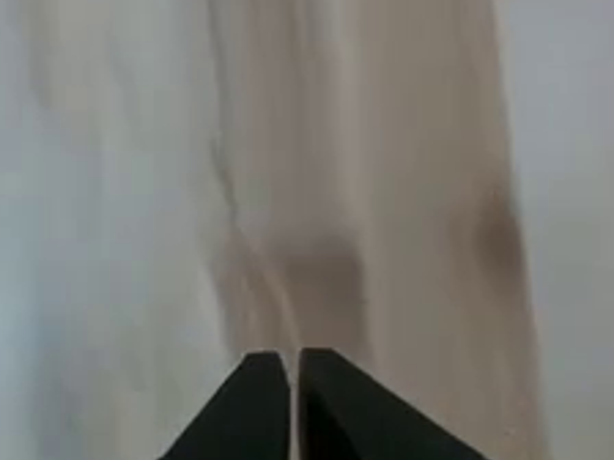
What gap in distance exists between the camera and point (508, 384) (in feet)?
0.781

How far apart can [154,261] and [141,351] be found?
0.92 inches

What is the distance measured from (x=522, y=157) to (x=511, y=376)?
2.28 inches

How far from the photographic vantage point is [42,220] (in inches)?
8.75

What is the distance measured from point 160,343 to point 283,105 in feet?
0.230

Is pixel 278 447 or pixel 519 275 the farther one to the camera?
pixel 519 275

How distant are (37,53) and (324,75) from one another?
7.6 cm

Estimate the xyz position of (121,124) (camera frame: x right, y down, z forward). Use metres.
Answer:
(-0.049, -0.028, 0.228)

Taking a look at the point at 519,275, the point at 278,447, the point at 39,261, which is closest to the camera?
the point at 278,447

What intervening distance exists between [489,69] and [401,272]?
6.0 cm

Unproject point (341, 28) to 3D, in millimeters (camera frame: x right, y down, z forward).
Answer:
(8, -54, 240)

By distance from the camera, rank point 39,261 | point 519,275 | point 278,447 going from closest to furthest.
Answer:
point 278,447 < point 39,261 < point 519,275

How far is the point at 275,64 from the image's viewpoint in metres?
0.236

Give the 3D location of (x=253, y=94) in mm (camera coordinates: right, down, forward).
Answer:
(-15, -36, 234)

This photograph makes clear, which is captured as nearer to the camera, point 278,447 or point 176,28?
point 278,447

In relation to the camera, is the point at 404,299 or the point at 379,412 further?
the point at 404,299

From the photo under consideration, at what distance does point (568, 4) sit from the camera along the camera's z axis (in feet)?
0.822

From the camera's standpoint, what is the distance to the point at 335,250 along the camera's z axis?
0.234 metres

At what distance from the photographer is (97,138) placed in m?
0.227

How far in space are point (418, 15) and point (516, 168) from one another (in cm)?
4.9

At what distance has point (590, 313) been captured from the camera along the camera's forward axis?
24.4 centimetres

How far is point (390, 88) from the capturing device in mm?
240

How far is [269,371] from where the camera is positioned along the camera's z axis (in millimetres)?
100
